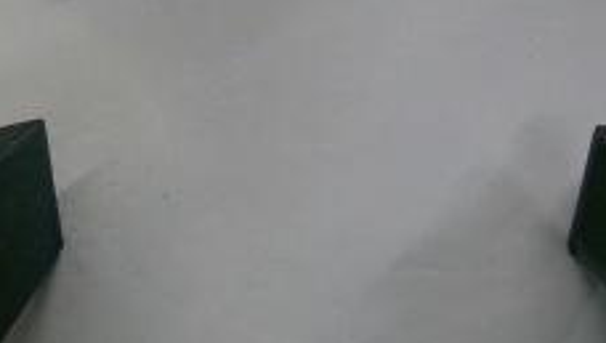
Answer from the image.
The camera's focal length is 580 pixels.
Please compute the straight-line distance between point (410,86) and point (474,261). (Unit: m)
0.036

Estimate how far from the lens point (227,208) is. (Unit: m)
0.101

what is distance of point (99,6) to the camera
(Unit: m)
0.117

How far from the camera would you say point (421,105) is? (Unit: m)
0.112

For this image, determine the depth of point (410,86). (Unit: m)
0.114

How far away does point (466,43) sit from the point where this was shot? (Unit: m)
0.119

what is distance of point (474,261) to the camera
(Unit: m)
0.100

